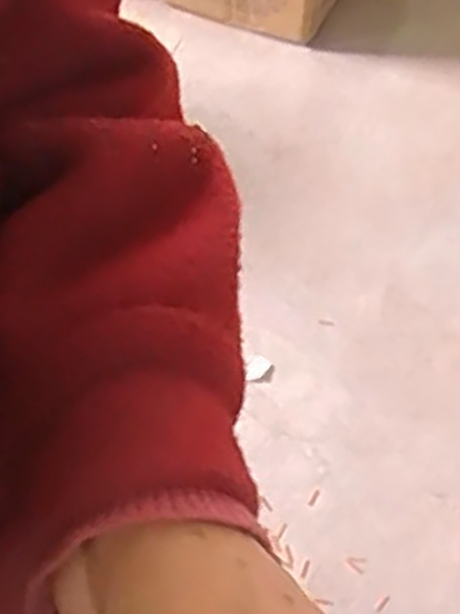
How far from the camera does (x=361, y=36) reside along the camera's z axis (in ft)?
5.285

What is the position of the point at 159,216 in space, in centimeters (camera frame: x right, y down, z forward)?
(-2.2, -2.8, 29.2)

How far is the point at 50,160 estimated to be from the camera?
30.0 cm

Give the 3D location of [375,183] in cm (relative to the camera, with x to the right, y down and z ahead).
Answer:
(21.3, -18.1, 135.2)

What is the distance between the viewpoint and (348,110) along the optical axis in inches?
57.55

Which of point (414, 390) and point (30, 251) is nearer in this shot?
point (30, 251)

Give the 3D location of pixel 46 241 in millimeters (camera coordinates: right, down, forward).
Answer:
(-56, -20, 282)

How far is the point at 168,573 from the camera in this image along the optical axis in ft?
0.730

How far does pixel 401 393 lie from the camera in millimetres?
1179

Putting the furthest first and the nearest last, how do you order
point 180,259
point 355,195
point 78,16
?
point 355,195 → point 78,16 → point 180,259

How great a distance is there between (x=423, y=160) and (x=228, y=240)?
3.754 feet

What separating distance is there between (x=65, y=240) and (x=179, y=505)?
0.095 m

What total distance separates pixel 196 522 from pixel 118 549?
21mm

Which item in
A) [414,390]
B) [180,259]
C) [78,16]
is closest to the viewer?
[180,259]

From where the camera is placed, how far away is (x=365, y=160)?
1.380 meters

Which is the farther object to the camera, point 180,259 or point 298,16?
point 298,16

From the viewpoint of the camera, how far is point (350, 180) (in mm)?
1353

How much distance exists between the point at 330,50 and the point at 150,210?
1.332 m

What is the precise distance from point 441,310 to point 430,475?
0.232 m

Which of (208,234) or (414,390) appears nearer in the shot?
(208,234)

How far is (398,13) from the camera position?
1630mm

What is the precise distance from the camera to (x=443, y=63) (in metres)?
1.545
